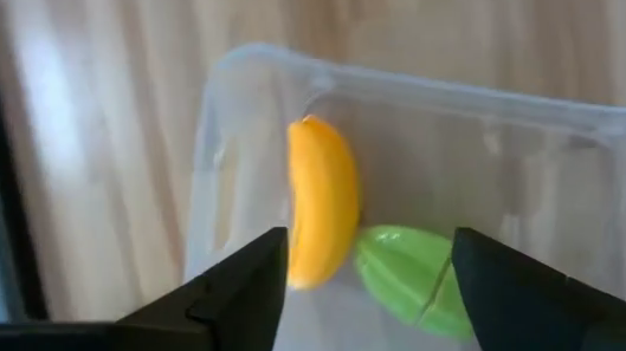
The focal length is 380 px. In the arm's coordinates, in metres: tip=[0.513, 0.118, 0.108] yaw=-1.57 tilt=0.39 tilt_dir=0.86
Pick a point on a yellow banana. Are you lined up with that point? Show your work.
Yellow banana: pixel (322, 201)
Where the gripper would land: (421, 196)
Error right in the picture ≈ -0.045 m
Error up in the picture ≈ 0.001 m
Picture right, in the arm's axes = (cos(yaw), sin(yaw)) = (cos(-1.57), sin(-1.57)) = (0.001, -1.000)
Picture up, in the arm's axes = (-sin(yaw), cos(yaw)) = (1.000, 0.001)
Move = error right * picture right + error up * picture up = -0.045 * (0.001, -1.000) + 0.001 * (1.000, 0.001) = (0.001, 0.045) m
Target = tip + move = (0.513, 0.118) + (0.001, 0.045) = (0.514, 0.163) m
Distance to move = sqrt(0.001^2 + 0.045^2) = 0.045 m
Lined up (within 0.02 m)? 0.045 >= 0.02, so no
